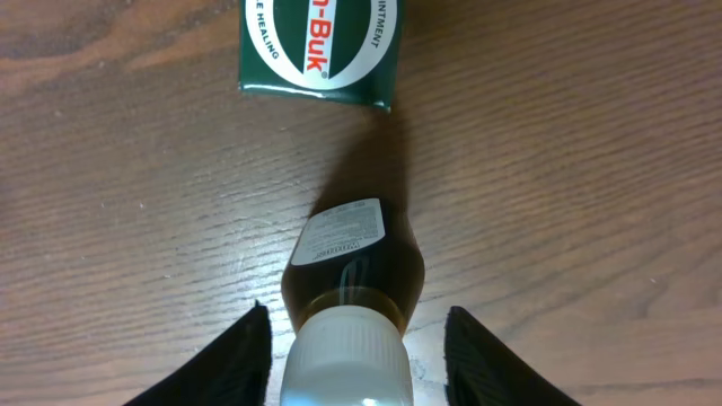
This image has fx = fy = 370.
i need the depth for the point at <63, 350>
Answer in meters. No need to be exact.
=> Roughly 0.21 m from the viewpoint.
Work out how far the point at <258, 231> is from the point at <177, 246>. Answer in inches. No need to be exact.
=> They're about 2 in apart.
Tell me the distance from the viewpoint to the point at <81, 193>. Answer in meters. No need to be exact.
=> It's roughly 0.18 m from the lens.
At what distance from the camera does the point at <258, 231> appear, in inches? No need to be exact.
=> Somewhere near 7 in.
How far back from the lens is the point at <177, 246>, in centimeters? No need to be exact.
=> Depth: 19 cm.
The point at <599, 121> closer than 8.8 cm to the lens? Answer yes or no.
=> no
